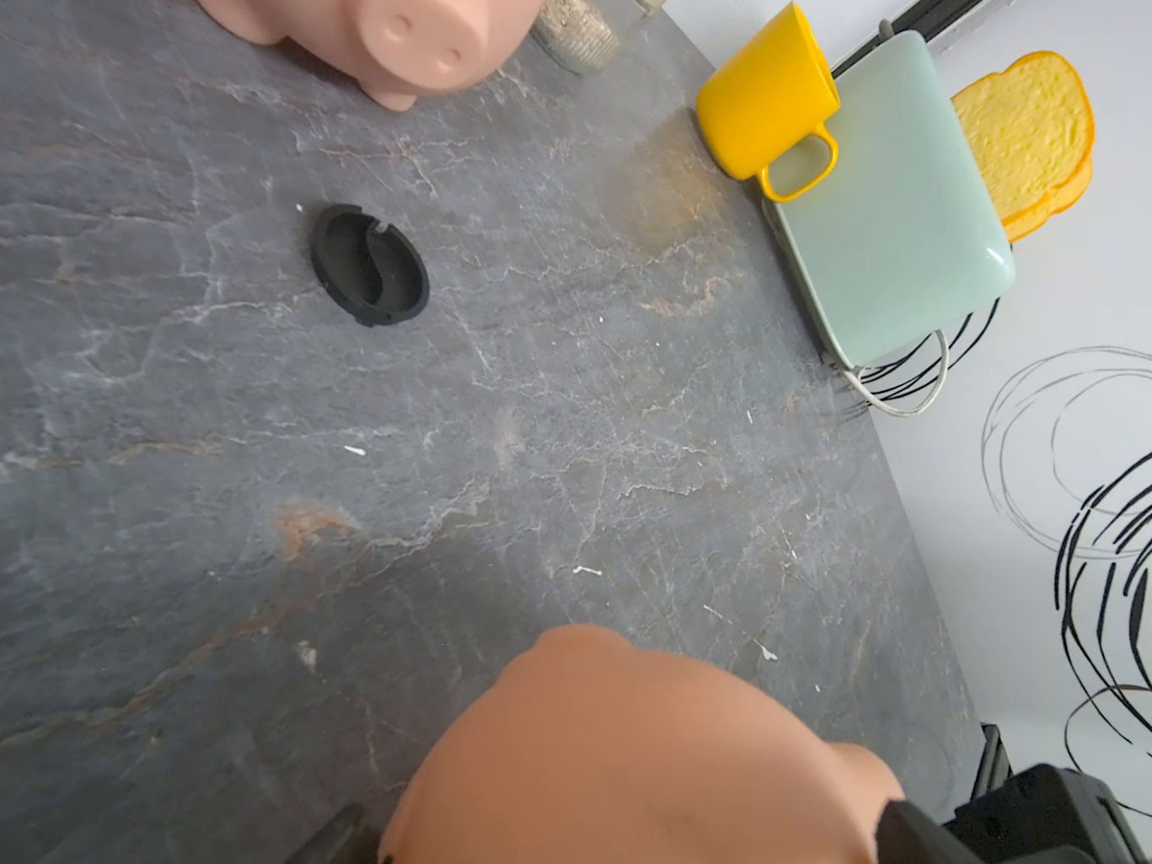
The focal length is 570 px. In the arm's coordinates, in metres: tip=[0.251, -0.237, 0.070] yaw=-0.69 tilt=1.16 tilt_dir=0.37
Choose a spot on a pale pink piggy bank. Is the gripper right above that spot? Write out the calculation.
Pale pink piggy bank: at (417, 35)
Going straight down, the gripper lands at: (622, 812)
Offset right in the picture ≈ -0.053 m
Offset up in the picture ≈ 0.177 m
Picture right, in the arm's axes = (cos(yaw), sin(yaw)) = (cos(-0.69), sin(-0.69)) = (0.771, -0.637)
Picture up, in the arm's axes = (-sin(yaw), cos(yaw)) = (0.637, 0.771)
Move = offset right × picture right + offset up × picture up = -0.053 × (0.771, -0.637) + 0.177 × (0.637, 0.771) = (0.072, 0.170) m
Target = tip + move = (0.251, -0.237) + (0.072, 0.170) = (0.323, -0.067) m
Length of the move = √(0.072² + 0.170²) = 0.185 m
Lined up (within 0.02 m)? 0.185 ≥ 0.02, so no
